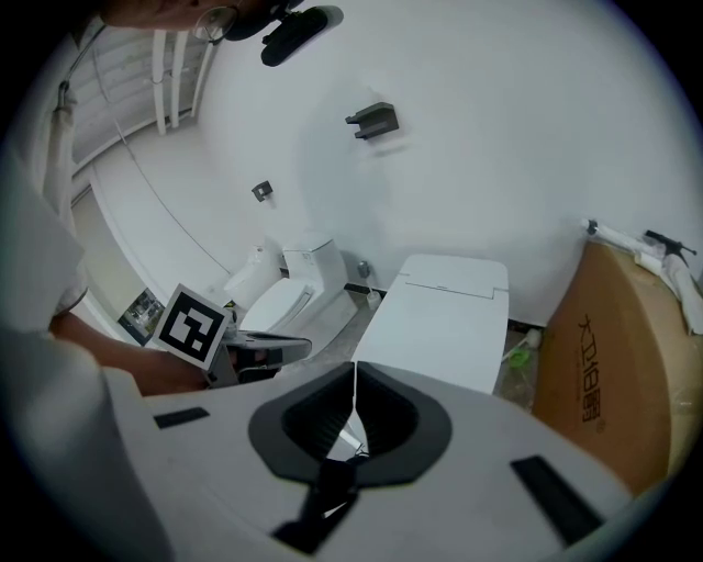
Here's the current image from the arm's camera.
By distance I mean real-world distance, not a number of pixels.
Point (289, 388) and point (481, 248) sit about 81 centimetres from each other.
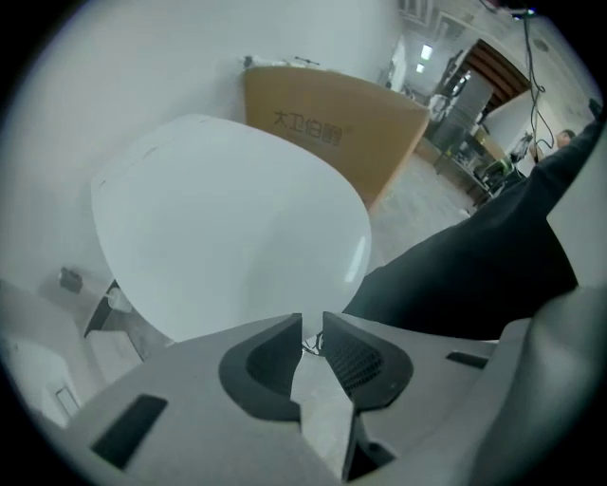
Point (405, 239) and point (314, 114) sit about 87 centimetres from each other.
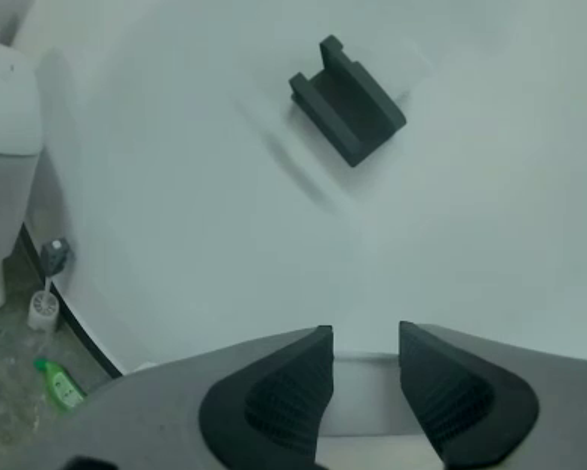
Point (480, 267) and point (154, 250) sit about 68 centimetres from each other.
